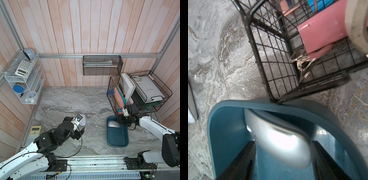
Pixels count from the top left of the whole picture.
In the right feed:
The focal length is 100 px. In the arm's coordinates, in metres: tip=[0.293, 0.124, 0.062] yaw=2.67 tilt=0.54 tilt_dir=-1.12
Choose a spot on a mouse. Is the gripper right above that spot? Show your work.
Mouse: at (278, 132)
Where the gripper would land: (285, 144)
Gap right in the image ≈ -0.006 m
Gap up in the image ≈ 0.010 m
Image right, in the arm's axes = (cos(yaw), sin(yaw)) = (cos(2.67), sin(2.67)) = (-0.891, 0.454)
Image up, in the arm's axes = (-sin(yaw), cos(yaw)) = (-0.454, -0.891)
Move = gap right · image right + gap up · image up = -0.006 · (-0.891, 0.454) + 0.010 · (-0.454, -0.891) = (0.001, -0.012) m
Target = tip + move = (0.293, 0.124) + (0.001, -0.012) = (0.294, 0.112) m
Distance to move = √(0.001² + (-0.012)²) = 0.012 m
Lined up (within 0.02 m)? 0.012 < 0.02, so yes
